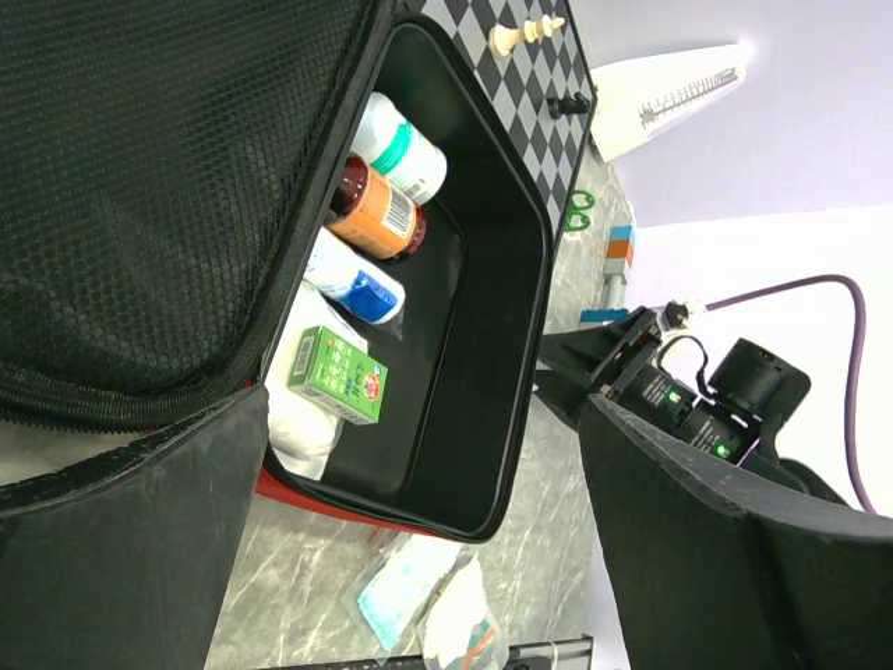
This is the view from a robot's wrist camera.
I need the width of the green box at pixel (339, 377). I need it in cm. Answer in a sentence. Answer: For the green box at pixel (339, 377), the width is 3.7 cm.
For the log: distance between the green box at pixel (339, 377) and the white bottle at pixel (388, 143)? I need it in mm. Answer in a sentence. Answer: The vector from the green box at pixel (339, 377) to the white bottle at pixel (388, 143) has a length of 140 mm.
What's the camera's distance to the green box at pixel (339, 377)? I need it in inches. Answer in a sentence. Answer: The z-distance from the camera to the green box at pixel (339, 377) is 11.6 in.
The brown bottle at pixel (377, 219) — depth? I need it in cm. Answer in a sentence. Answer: Along the camera's viewing axis, the brown bottle at pixel (377, 219) is 31.1 cm out.
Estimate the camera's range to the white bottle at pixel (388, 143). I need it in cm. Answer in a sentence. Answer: Relative to the camera, the white bottle at pixel (388, 143) sits at a depth of 31.9 cm.
